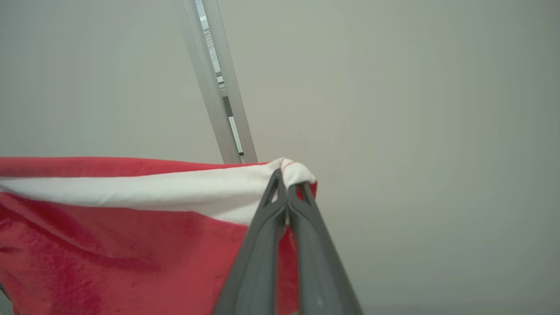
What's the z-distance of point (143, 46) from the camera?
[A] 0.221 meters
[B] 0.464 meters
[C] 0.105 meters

B

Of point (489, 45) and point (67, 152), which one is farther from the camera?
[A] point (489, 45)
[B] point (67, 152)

B

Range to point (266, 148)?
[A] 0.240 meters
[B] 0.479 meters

B

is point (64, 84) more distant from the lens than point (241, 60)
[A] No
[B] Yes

B

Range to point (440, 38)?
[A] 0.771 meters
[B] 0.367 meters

B

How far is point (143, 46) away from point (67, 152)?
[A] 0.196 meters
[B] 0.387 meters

B

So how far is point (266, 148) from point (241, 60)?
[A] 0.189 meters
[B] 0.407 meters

A

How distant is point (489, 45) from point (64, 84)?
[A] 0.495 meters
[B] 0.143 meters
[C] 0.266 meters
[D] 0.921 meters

D

